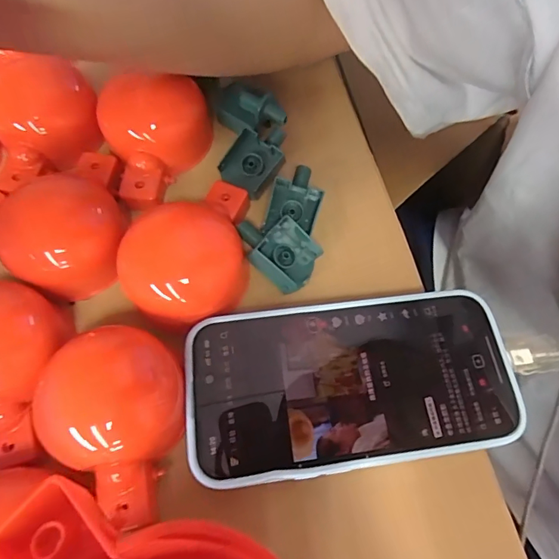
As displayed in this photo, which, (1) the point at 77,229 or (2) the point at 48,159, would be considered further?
(2) the point at 48,159

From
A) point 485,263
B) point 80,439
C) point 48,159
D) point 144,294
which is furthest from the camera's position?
point 485,263

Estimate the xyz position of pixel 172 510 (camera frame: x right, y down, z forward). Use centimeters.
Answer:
(-4.5, 9.8, 19.8)

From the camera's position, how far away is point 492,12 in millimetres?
230

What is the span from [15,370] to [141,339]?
0.184 ft

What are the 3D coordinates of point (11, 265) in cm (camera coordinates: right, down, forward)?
(-12.9, -0.7, 22.7)

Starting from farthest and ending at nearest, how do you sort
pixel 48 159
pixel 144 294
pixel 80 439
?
1. pixel 48 159
2. pixel 144 294
3. pixel 80 439

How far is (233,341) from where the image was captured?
0.714 feet

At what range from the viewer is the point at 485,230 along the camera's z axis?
1.220 ft

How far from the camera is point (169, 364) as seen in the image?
0.210 m

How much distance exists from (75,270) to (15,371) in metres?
0.053

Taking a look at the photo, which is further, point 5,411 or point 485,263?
point 485,263

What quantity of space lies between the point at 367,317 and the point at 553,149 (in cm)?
16.5

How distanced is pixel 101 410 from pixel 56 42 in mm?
142

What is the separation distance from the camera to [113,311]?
24.0 cm

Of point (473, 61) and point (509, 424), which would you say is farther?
point (473, 61)

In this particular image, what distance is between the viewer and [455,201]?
568 millimetres

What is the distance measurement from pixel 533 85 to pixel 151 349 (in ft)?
0.822

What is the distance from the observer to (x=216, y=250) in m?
0.228

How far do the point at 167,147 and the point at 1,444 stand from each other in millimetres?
164

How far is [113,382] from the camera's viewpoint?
20.2cm

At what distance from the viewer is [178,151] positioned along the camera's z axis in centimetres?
25.9

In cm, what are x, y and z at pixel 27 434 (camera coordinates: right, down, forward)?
(-10.9, 6.7, 20.5)
